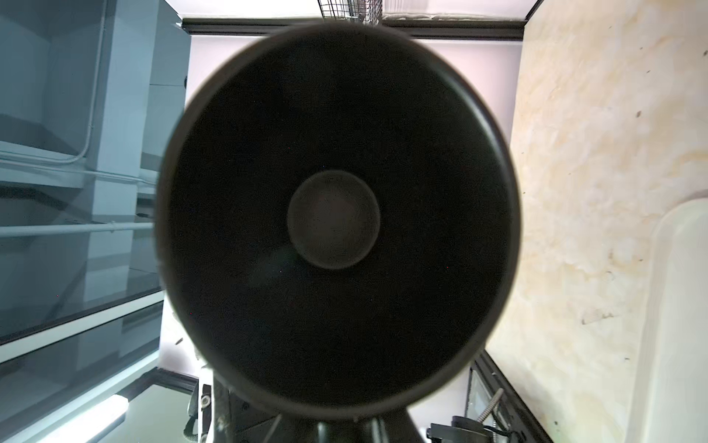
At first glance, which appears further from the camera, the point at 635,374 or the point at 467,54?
the point at 467,54

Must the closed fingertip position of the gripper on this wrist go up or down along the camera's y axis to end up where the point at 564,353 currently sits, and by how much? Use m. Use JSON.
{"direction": "down", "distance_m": 0.134}

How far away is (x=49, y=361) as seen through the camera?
1.803m

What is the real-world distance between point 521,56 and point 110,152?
8.278ft

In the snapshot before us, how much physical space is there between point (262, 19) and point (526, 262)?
86.9cm

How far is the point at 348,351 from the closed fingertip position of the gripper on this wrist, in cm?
1.3

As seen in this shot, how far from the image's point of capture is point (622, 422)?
0.254 m

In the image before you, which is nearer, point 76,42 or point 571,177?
point 571,177

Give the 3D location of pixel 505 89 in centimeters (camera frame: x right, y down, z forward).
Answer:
(41.1, -28.6, 62.4)

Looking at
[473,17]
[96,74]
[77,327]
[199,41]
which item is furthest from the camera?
[96,74]

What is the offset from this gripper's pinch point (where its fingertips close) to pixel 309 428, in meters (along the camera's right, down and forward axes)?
(-0.007, -0.004, -0.037)

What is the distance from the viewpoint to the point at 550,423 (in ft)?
1.150

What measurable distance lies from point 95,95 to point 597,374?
274.5 centimetres

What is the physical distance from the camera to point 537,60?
497 millimetres

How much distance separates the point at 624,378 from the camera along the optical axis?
257 mm

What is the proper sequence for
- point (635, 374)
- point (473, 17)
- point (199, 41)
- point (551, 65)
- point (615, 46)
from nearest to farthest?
point (635, 374) → point (615, 46) → point (551, 65) → point (473, 17) → point (199, 41)

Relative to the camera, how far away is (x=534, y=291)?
16.54 inches

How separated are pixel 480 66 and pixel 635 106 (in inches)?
17.09

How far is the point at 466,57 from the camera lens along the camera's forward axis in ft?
2.128

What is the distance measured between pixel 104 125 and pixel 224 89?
8.236ft

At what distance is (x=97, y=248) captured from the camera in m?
1.828

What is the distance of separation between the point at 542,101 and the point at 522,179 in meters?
0.138

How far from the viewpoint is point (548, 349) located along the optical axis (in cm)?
37.0

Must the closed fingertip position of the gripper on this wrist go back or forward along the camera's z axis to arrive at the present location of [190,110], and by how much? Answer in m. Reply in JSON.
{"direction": "back", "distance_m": 0.036}

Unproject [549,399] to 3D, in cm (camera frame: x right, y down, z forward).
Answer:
(29.7, 25.5, 35.6)

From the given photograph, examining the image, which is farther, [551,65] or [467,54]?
[467,54]

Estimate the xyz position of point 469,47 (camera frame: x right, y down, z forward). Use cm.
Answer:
(33.2, -39.9, 64.7)
